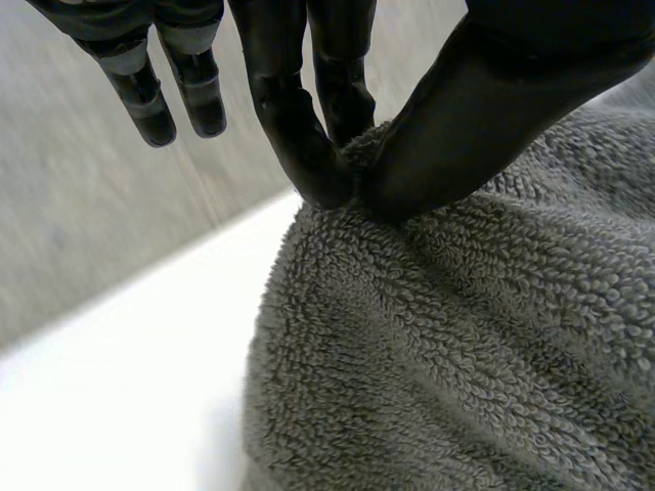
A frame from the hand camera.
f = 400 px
### From the camera, how far is the point at (141, 214) (cm)? Say it as you would aloud.
sixty-one centimetres

### Calculate the distance from the point at (224, 231) to the point at (141, 214). Measure in cm. Say it as you would aloud.
thirteen centimetres

### the depth at the point at (113, 95) (cm)? Say it as you would aloud.
fifty-six centimetres

### Judging from the image, how far is the point at (58, 158) from the point at (34, 26) (cm)? Say it as you would aloud.
sixteen centimetres

### depth of the point at (58, 158)
Measure in cm. Say it as you would aloud.
fifty-four centimetres

